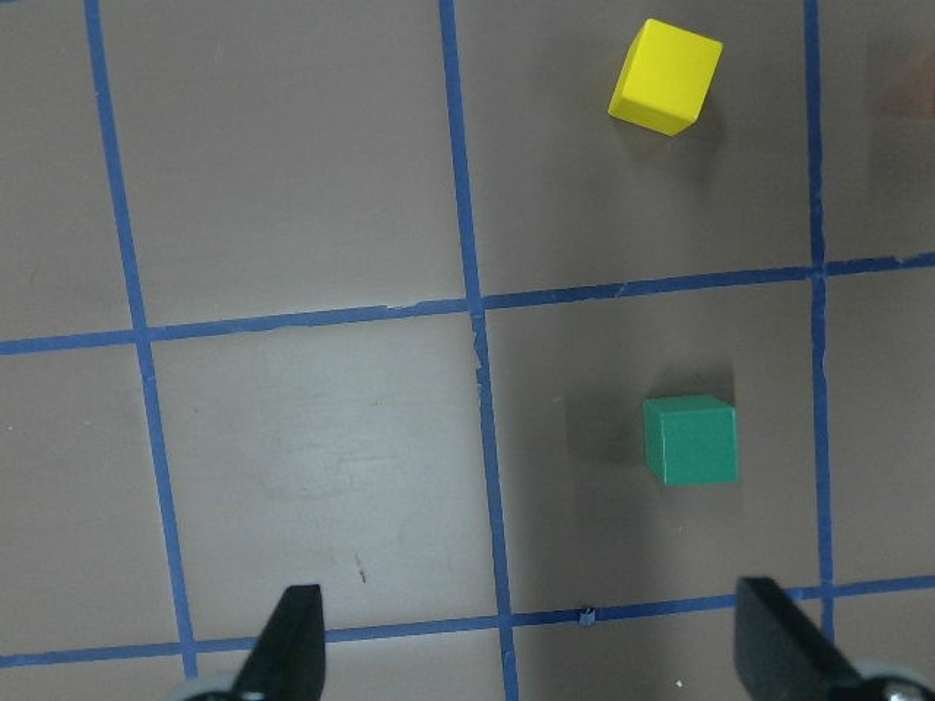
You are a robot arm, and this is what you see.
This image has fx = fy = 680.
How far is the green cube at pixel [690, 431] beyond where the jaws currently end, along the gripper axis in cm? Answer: 27.7 cm
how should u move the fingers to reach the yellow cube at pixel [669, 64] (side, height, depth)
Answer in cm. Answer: 10.6 cm right / 20.3 cm up / 27.6 cm forward
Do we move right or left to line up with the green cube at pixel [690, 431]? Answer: right
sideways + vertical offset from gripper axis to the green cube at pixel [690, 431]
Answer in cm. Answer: 12.7 cm right / 2.5 cm down
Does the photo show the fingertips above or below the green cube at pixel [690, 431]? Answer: below
